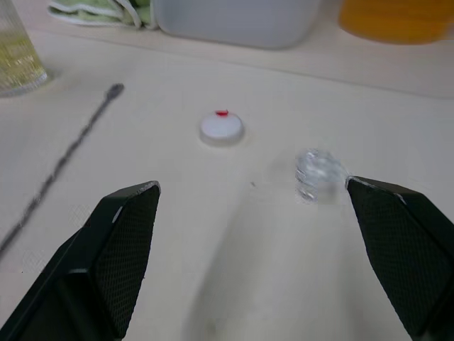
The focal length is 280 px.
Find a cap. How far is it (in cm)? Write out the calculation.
Pixel: (221, 127)
Opposite edges: (199, 128), (244, 128)
Apparent span = 244 - 199 = 45 px
Real span: about 4.0 cm
Distance from the camera = focal length * real span / apparent span = 280 * 4.0 / 45 = 24.9 cm
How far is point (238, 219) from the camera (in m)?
0.191
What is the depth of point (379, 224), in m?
0.082
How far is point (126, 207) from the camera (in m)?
0.072
